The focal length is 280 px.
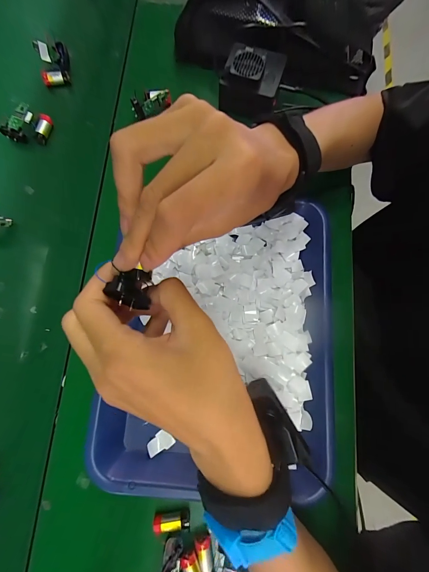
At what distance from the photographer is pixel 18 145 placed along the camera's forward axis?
1.288 feet

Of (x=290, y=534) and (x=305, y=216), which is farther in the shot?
(x=305, y=216)

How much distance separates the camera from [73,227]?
393mm

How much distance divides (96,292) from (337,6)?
595mm

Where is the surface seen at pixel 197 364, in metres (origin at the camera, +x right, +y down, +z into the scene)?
(-0.010, 0.044, 0.157)

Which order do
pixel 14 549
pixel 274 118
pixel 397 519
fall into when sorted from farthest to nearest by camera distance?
pixel 14 549, pixel 397 519, pixel 274 118

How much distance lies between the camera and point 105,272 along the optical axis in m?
0.176

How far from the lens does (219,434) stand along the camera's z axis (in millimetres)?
160

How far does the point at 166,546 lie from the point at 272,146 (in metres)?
0.390

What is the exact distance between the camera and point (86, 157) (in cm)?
40.6

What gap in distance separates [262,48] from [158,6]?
21.8 cm

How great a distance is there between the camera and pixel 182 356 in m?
0.155

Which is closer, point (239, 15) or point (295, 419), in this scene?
point (295, 419)

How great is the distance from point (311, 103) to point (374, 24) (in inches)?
29.08

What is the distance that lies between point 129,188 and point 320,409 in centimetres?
28.7

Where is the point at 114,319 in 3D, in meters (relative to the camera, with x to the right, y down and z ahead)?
(-0.056, 0.019, 0.156)

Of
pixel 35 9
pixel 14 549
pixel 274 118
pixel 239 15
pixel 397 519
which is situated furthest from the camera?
pixel 35 9

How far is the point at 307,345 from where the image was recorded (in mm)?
321

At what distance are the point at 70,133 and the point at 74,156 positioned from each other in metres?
0.033

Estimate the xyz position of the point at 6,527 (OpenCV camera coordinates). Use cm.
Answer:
(-23.5, 27.3, 31.5)

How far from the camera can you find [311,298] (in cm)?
32.8

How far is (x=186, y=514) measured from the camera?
293mm

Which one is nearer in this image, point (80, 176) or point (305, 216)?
point (305, 216)
